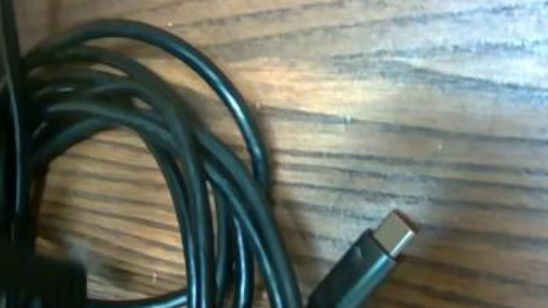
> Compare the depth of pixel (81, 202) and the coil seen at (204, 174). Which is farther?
Pixel (81, 202)
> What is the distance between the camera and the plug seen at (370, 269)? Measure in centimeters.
11.5 centimetres
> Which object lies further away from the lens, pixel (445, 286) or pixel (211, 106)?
Pixel (211, 106)
